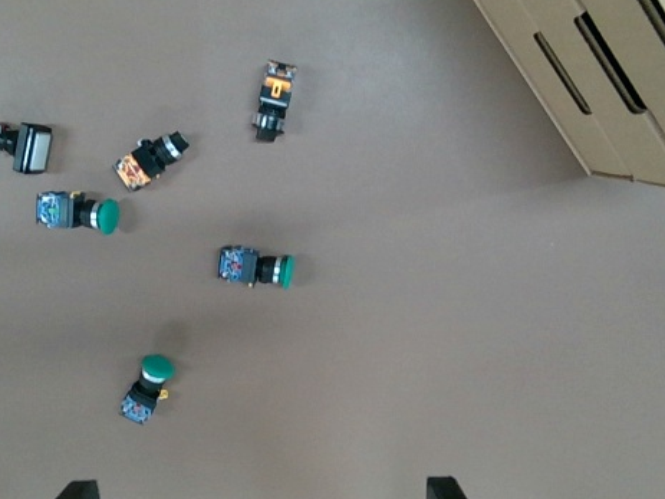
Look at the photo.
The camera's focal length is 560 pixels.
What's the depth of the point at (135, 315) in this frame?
62.6 centimetres

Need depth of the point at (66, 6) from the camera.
55.4 centimetres

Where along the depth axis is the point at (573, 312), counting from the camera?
65.1 centimetres

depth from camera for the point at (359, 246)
62.2 centimetres

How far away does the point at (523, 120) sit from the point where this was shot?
60.1 centimetres

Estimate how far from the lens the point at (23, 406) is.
64.3 centimetres

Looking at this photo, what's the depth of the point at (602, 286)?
64.5 centimetres

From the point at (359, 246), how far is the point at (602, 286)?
28.1 centimetres

